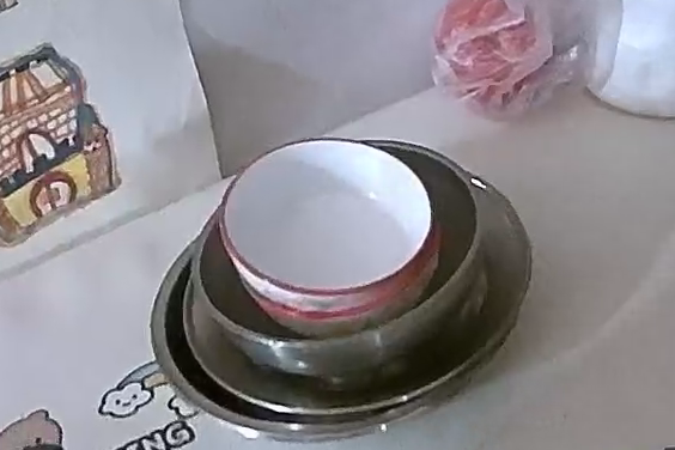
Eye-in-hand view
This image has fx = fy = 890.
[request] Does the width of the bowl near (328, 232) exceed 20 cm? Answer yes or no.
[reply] No.
